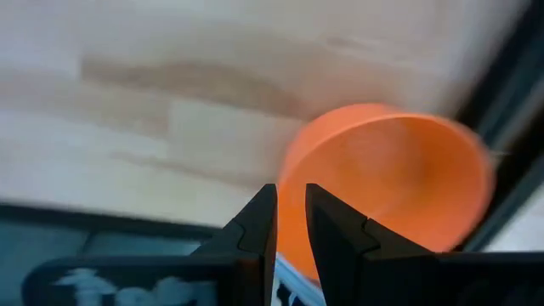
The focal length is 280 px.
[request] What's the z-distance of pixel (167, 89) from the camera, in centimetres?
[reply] 15.7 centimetres
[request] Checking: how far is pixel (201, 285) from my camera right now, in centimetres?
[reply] 3.4 centimetres
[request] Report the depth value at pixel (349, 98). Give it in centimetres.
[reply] 16.4 centimetres
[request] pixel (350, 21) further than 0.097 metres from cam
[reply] Yes
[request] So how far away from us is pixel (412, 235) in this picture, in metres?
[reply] 0.170 metres
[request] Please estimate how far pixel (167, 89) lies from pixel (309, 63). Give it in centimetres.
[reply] 8.2 centimetres
